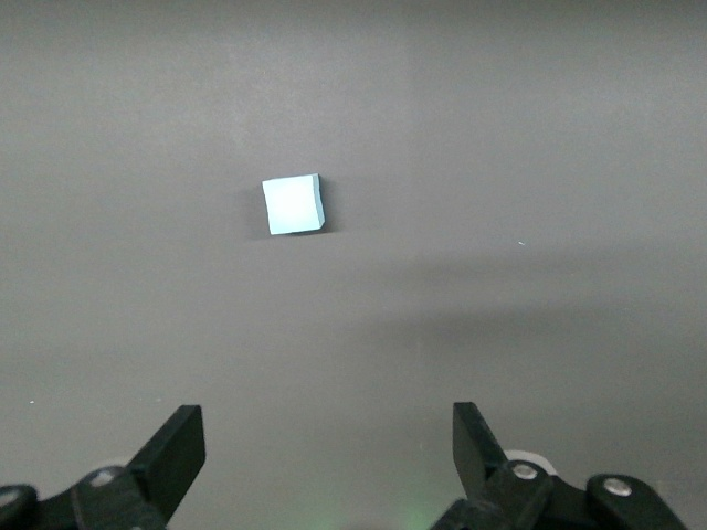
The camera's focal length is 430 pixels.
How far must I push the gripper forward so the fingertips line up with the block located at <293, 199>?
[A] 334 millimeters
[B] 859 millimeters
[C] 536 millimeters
A
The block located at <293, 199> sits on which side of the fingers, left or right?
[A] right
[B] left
B
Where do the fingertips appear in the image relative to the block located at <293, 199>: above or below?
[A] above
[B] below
B
